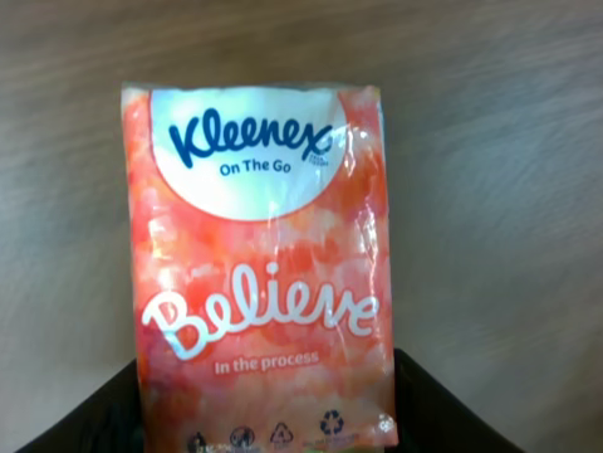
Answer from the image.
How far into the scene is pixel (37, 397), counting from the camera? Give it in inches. It's about 3.8in away.
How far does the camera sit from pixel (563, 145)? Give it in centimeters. It's about 13.1cm away.
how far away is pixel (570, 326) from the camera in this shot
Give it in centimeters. Close to 14.3cm.
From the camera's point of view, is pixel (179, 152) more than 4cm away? yep
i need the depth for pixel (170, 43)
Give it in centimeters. Roughly 9.5cm.
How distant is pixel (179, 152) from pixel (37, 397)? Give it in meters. Looks like 0.077m.
